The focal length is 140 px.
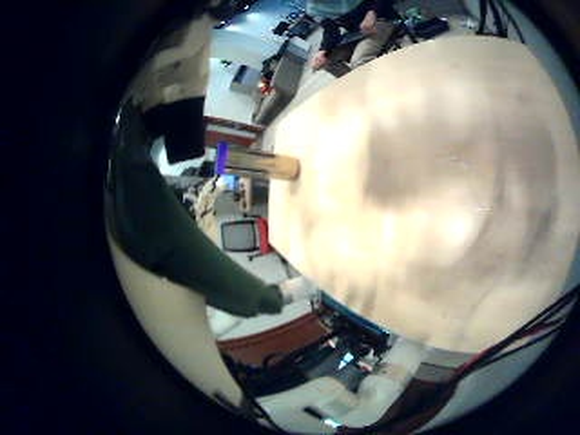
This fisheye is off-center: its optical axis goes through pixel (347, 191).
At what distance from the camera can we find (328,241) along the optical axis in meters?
0.39

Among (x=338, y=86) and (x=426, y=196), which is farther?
(x=338, y=86)

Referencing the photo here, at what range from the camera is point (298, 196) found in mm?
523

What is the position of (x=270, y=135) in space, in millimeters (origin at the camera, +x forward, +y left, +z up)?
(2843, 1863, 1358)

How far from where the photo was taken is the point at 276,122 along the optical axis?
278.3cm

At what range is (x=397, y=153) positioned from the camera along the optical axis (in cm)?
26.9

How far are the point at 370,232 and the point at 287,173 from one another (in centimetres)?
37.7

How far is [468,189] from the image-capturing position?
0.18 m

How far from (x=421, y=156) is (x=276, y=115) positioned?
3706mm

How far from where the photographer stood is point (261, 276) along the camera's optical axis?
64.04 inches

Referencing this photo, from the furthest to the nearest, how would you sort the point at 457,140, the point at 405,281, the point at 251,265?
1. the point at 251,265
2. the point at 405,281
3. the point at 457,140

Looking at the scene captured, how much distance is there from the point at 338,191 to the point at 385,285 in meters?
0.27

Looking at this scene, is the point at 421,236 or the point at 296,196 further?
the point at 296,196

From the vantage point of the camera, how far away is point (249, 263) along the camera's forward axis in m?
1.63

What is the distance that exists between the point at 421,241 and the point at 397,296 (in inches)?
5.49

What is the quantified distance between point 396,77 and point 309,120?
37.6 cm

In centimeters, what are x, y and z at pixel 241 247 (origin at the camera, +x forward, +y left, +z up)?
(151.2, 150.0, -78.6)

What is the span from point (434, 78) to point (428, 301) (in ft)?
1.54

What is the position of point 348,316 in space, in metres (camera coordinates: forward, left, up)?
(0.385, -0.001, -0.457)

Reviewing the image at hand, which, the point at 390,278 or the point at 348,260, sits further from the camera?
the point at 348,260

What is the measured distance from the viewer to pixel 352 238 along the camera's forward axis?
1.096 ft

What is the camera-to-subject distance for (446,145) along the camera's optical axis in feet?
0.67

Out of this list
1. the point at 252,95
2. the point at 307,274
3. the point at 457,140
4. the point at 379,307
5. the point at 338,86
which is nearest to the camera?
the point at 457,140
